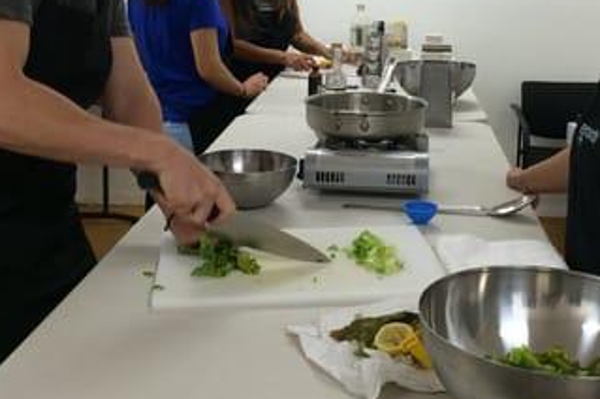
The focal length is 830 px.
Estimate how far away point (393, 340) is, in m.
1.055
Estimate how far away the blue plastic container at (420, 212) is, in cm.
160.4
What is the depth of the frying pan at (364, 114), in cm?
178.0
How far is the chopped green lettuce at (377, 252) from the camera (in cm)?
138.2
